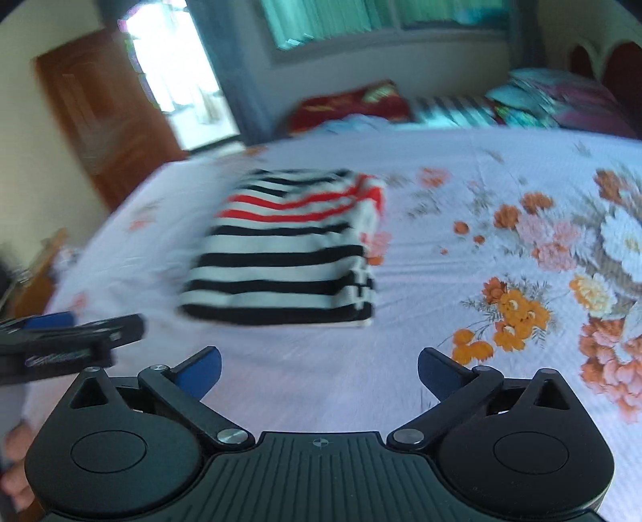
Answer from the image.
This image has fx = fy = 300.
Question: Would you say the spot at (457, 86) lies more than 300 cm from where the camera is? Yes or no?
Answer: No.

Question: Would you say the spot at (343, 372) lies more than 56 cm from where the camera is? Yes or no?
Answer: No.

Question: Would you say the spot at (506, 374) lies more than 35 cm from where the camera is? Yes or no?
Answer: No.

Question: Would you say the spot at (189, 92) lies more than 200 cm from where the camera is? Yes or no?
Answer: Yes.

Question: Would you say the spot at (228, 342) lies more than 12 cm from where the camera is? Yes or no?
Answer: Yes.

